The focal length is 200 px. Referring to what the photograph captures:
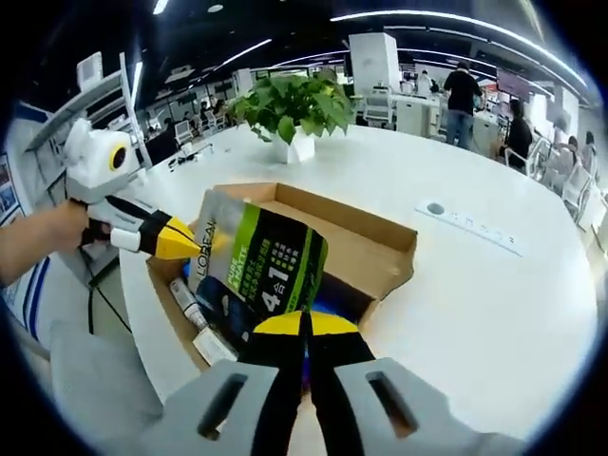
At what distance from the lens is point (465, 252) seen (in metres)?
0.272

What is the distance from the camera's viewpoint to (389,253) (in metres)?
0.274

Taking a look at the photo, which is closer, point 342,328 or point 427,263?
point 342,328

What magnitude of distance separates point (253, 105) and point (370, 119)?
2893mm

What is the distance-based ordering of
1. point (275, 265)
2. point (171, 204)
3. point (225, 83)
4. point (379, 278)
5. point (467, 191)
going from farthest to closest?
point (225, 83) → point (171, 204) → point (467, 191) → point (379, 278) → point (275, 265)

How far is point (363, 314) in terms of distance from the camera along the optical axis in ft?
0.558

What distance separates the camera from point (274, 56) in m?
4.513

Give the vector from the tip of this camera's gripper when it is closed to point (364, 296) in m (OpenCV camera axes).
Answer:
(0.044, 0.012, 0.043)

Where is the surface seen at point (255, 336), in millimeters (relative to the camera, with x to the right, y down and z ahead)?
(-23, 52, 81)

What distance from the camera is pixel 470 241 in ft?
0.936

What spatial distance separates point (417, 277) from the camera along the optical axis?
0.858 ft

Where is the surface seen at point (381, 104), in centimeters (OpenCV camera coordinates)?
(117.0, -183.4, 249.1)

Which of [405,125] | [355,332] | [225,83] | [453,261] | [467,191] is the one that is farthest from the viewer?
[225,83]

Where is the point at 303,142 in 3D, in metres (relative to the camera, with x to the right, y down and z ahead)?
(-0.003, -0.258, 0.599)

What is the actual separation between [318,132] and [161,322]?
605 millimetres

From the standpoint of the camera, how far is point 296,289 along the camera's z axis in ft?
0.426

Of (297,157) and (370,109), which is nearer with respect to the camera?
(297,157)

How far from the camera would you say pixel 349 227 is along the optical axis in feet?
1.094

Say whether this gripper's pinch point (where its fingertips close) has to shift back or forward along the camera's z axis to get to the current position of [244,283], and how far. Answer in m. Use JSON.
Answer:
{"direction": "forward", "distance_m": 0.024}

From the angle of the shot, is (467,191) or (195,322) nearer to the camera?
(195,322)

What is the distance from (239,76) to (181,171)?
6.006 meters

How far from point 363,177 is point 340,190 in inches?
3.68

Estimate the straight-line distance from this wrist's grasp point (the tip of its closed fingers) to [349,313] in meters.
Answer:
0.084

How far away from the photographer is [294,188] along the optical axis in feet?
1.301

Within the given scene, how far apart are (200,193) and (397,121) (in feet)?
9.559

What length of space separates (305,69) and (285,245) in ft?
21.960

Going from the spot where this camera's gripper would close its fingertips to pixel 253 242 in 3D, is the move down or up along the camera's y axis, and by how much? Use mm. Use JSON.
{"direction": "up", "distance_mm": 41}
